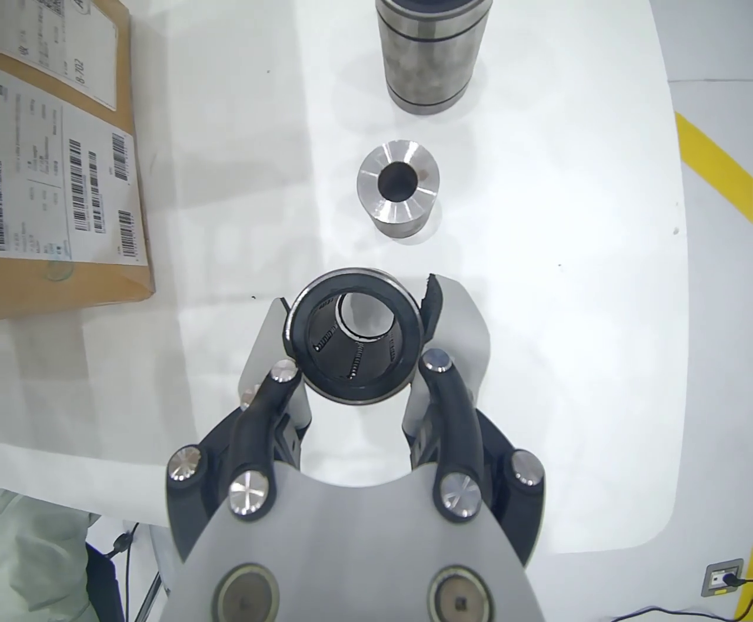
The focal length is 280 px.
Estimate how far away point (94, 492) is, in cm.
24.3
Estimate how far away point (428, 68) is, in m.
0.128
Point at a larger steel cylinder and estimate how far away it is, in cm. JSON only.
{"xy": [432, 53], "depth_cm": 11.8}
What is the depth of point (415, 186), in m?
0.126
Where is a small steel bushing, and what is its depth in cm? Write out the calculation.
Pixel: (399, 189)
Edge pixels: (363, 206), (437, 169)
Size in pixels = √((437 - 363)² + (206 - 169)²) = 83 px
Actual size ≈ 3.7 cm
Depth = focal length · actual size / size in pixels = 280 · 3.7 / 83 = 12.5 cm
